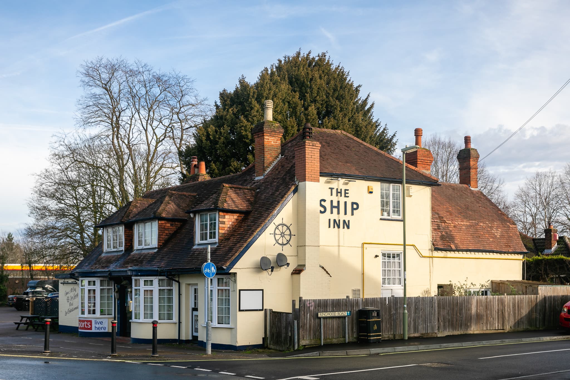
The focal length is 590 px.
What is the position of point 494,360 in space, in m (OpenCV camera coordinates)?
(5.84, 4.77, 16.48)

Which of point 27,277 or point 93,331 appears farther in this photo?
point 27,277

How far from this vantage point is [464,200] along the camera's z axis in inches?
1309

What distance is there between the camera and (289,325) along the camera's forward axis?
2056cm

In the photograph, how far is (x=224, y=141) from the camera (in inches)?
1574

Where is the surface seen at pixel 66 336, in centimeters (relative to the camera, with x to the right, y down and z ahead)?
(-1067, 715, 2884)

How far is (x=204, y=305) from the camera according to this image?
2266 cm

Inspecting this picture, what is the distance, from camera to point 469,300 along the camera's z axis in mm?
24766

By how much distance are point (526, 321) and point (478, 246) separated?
475 centimetres

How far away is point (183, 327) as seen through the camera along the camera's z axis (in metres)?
23.9

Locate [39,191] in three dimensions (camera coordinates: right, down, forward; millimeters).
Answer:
(-16683, 95, 40125)

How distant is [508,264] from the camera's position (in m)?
31.1

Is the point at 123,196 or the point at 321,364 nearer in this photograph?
the point at 321,364

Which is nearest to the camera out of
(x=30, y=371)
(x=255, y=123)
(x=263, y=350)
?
(x=30, y=371)

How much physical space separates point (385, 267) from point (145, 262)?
413 inches

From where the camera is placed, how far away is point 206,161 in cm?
4088

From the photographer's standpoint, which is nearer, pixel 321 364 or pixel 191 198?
pixel 321 364

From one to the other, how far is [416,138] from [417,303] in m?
12.7

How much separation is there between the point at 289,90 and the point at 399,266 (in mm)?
21448

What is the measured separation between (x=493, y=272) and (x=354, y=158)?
1046 centimetres

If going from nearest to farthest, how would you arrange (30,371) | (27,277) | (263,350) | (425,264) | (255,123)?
(30,371), (263,350), (425,264), (255,123), (27,277)

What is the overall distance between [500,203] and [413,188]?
37.7 m

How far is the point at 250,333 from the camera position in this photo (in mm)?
21281
